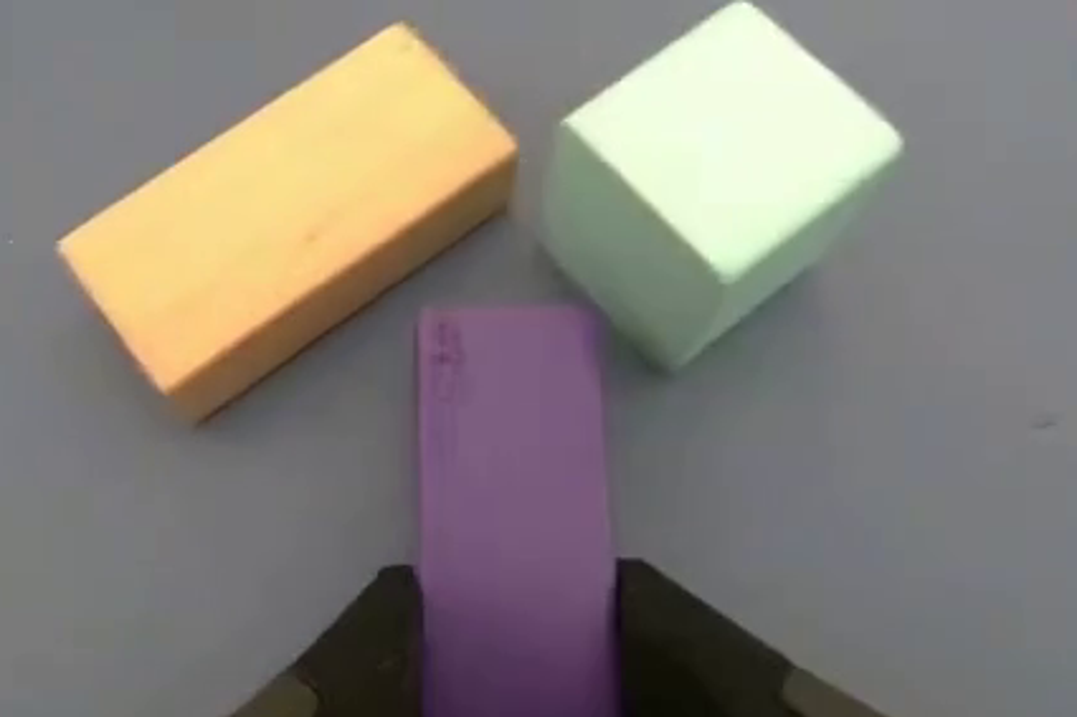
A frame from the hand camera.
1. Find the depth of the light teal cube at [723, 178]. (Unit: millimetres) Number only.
95
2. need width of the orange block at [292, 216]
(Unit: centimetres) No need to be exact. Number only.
3
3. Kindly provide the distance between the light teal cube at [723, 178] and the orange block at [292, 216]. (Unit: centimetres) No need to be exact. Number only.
5
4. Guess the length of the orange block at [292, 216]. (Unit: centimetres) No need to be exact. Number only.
6
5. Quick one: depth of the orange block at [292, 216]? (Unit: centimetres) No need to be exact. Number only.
11
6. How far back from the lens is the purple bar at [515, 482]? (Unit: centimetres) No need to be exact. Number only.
10
